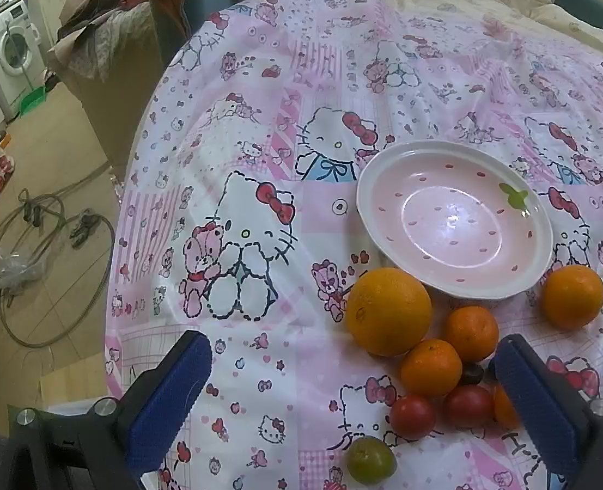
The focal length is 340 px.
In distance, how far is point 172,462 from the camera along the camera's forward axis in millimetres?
178

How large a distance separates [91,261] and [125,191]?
72.1 centimetres

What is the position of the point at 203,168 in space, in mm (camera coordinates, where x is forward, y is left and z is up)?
(327, 101, 77)

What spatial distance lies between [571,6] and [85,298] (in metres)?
2.115

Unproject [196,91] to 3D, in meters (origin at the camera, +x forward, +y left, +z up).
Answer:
(0.398, 0.146, 0.201)

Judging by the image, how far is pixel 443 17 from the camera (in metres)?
0.645

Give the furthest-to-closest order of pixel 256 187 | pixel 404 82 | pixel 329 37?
pixel 329 37 > pixel 404 82 > pixel 256 187

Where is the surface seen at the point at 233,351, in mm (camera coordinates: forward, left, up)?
(219, 48, -73)

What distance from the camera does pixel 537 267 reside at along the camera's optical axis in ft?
0.797

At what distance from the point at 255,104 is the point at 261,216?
7.26 inches

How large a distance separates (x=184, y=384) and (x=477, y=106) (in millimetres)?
479

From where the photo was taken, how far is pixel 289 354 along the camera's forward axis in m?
0.224

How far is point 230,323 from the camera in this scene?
0.232 m

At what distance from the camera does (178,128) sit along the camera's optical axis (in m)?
0.380

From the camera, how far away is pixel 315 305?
247mm

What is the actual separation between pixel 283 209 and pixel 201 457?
0.212 metres

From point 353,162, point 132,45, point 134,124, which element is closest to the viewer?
point 353,162

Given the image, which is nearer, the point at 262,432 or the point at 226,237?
the point at 262,432

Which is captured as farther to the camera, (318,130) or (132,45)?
(132,45)

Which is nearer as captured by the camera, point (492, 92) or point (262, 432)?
point (262, 432)

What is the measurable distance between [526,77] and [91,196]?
4.284ft

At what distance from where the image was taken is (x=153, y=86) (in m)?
0.660

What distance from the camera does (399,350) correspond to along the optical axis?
212 mm
